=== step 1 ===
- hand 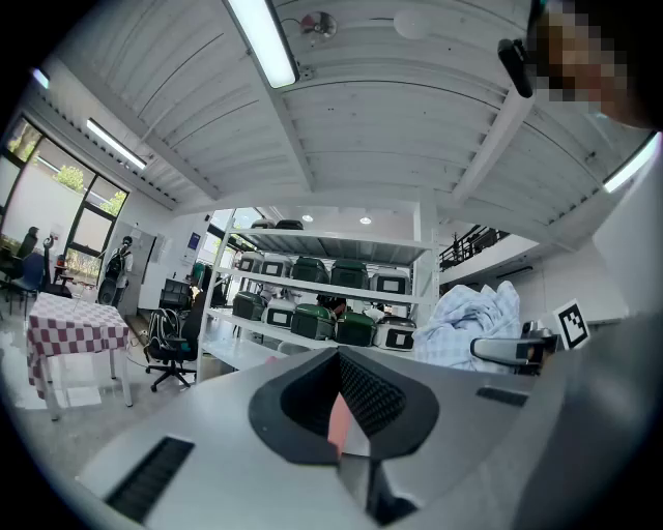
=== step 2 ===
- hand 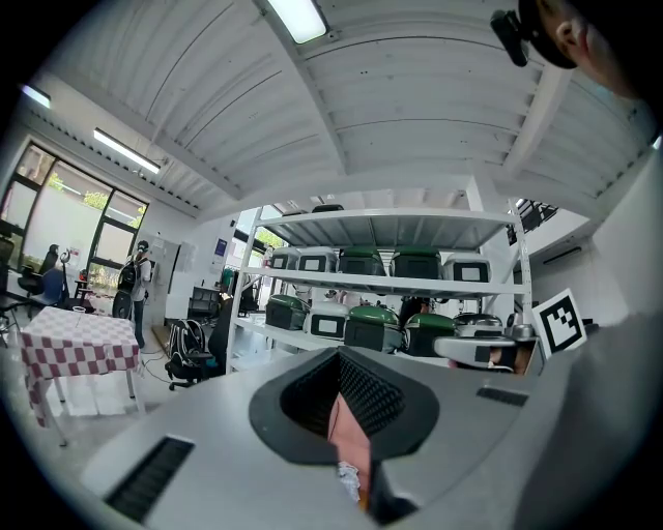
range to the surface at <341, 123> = 4 feet
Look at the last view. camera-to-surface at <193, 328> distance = 4 feet
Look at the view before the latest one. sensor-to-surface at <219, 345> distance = 4 feet
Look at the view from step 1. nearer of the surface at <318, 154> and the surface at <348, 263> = the surface at <348, 263>
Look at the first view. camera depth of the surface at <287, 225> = 5 feet
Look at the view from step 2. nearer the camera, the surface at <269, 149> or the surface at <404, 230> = the surface at <404, 230>
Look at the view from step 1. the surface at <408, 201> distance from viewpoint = 6 feet
